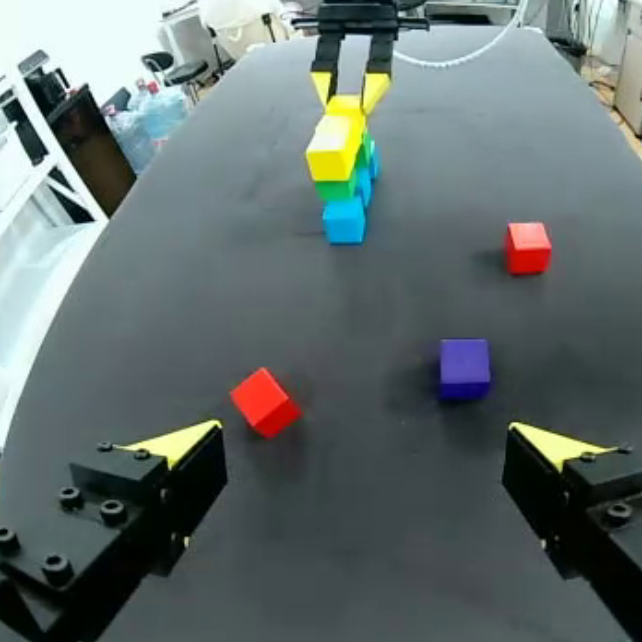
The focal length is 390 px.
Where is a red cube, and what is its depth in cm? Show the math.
Pixel: (266, 399)
Opposite edges: (245, 378), (283, 429)
Size in pixels = √((283 - 245)² + (429 - 378)²) = 64 px
True size ≈ 4.2 cm
Distance = focal length · true size / size in pixels = 390 · 4.2 / 64 = 25.6 cm
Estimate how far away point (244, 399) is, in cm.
23.8
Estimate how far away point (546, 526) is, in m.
0.072
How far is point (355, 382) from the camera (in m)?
0.267
